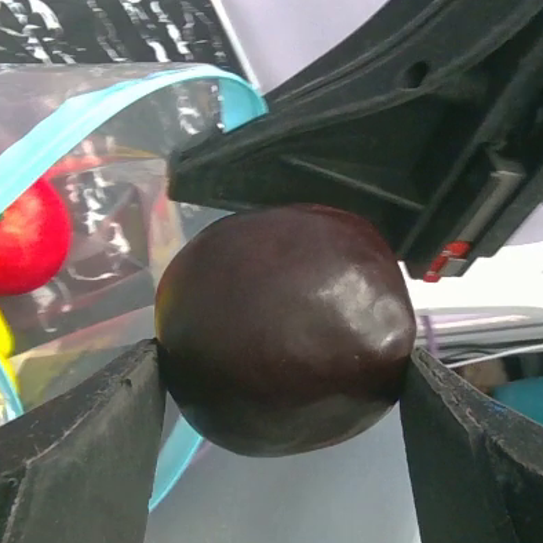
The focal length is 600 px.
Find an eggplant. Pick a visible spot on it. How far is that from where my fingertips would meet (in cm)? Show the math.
Where the fingertips would meet: pixel (281, 359), depth ≈ 14.9 cm
Eggplant: pixel (283, 302), depth ≈ 12.5 cm
Forward = object depth − fingertip depth = 12.5 − 14.9 = -2.4 cm
Right of the fingertips ≈ 0.1 cm
Down from the fingertips ≈ -1.5 cm
Distance = √(forward² + right² + down²) = √((-2.4)² + 0.1² + (-1.5)²) = 2.8 cm
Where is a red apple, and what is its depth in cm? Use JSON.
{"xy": [11, 258], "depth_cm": 32.9}
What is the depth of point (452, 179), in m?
0.180
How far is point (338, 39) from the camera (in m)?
0.637
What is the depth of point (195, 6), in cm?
59.2
